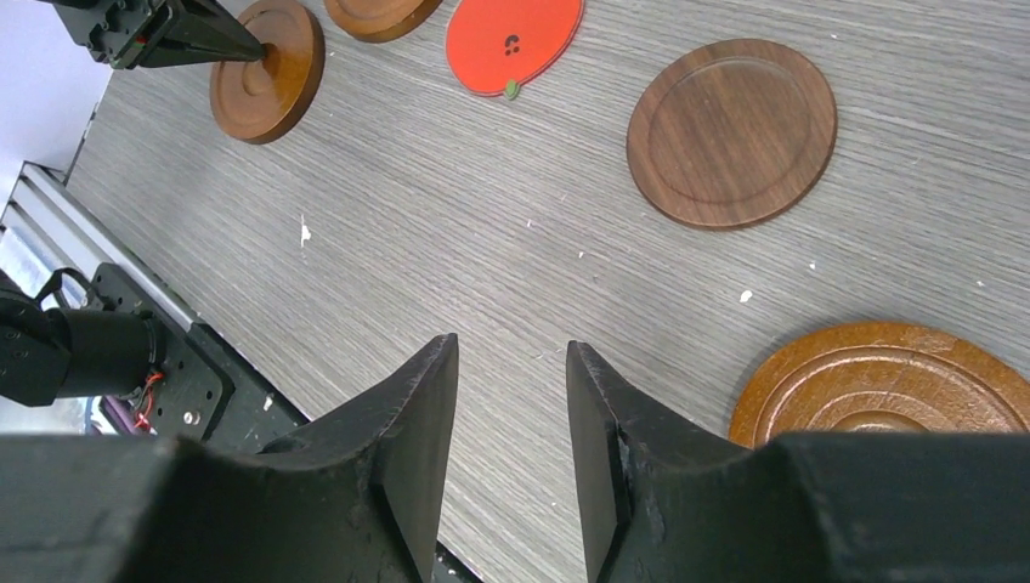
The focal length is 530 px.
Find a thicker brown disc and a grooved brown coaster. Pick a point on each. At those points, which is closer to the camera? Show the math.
Thicker brown disc: at (870, 375), depth ≈ 20.1 cm
Grooved brown coaster: at (731, 136), depth ≈ 23.7 cm
Comparison: 20.1 < 23.7
Closer: thicker brown disc
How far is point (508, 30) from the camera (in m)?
0.300
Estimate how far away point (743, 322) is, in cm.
23.1
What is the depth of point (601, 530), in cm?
8.6
